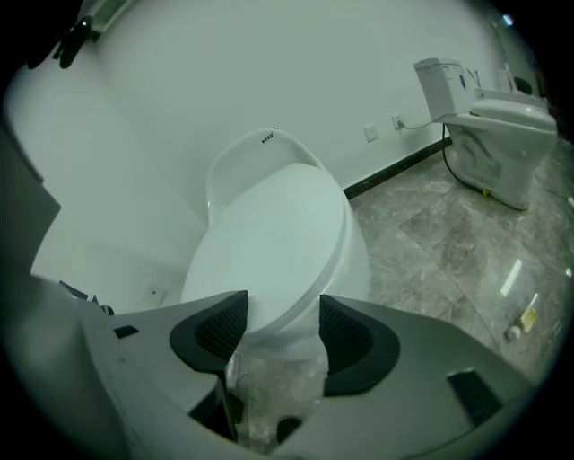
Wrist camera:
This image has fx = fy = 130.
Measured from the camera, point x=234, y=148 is 41.1 cm away.
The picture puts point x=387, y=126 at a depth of 55.3 cm.
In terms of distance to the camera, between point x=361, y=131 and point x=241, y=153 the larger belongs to point x=361, y=131.
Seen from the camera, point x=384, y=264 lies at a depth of 42.5 cm.
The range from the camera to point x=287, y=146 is 38.4 cm.
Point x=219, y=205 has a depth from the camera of 44.0 cm.
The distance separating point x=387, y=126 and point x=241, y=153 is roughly 82.4 cm.
